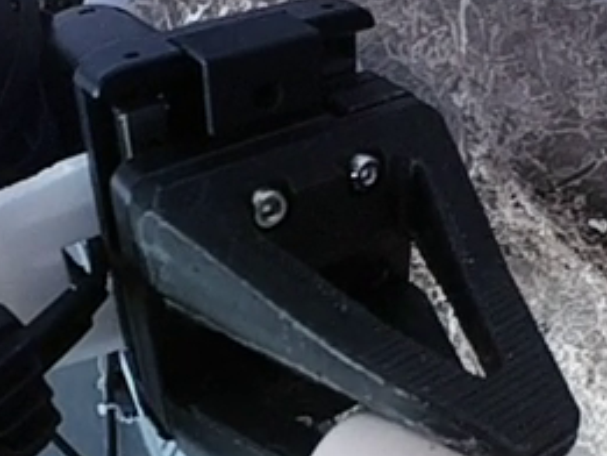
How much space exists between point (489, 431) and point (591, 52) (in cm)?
19.0

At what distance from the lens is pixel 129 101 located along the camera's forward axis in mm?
148

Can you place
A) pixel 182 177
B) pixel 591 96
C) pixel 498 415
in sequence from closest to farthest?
pixel 498 415 < pixel 182 177 < pixel 591 96

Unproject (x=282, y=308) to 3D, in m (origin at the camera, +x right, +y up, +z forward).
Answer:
(-0.003, -0.013, 0.125)

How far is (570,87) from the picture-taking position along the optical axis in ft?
0.876

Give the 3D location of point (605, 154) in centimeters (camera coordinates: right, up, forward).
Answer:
(10.0, 2.5, 25.2)

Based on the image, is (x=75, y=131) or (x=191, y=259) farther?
(x=75, y=131)

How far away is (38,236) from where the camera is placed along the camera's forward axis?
16.0 centimetres

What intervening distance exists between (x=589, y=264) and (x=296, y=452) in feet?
0.470

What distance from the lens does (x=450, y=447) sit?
117mm

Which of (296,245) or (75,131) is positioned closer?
(296,245)

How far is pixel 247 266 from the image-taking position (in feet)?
0.423

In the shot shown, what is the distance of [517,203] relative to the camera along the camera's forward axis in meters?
0.278

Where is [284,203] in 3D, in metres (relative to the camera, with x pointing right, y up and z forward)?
(-0.003, 0.004, 0.141)

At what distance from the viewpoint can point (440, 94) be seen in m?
0.319

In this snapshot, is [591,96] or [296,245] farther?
[591,96]

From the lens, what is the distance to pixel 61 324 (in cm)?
15.4

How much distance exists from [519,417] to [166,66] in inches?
3.47

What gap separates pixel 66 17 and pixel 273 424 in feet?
0.476

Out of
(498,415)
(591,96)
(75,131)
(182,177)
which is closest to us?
(498,415)

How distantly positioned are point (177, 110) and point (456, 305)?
0.064 metres

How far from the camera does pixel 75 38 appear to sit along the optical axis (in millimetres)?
213

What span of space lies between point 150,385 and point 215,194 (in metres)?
0.056
